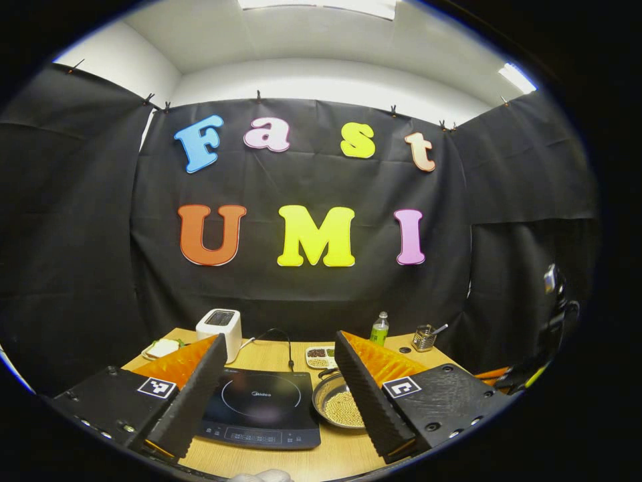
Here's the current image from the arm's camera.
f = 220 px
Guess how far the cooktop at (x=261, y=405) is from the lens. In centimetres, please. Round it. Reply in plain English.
The estimated depth of the cooktop at (x=261, y=405) from the camera is 33cm.
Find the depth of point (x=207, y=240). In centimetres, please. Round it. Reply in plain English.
From the lens, point (x=207, y=240) is about 81cm away.
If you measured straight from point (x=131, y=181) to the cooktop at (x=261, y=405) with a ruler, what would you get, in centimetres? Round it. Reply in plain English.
The Euclidean distance from point (x=131, y=181) to the cooktop at (x=261, y=405) measures 111cm.
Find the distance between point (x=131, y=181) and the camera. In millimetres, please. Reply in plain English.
The range from the camera to point (x=131, y=181) is 663mm.
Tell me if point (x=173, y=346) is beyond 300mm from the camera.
yes
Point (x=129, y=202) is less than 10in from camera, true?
no
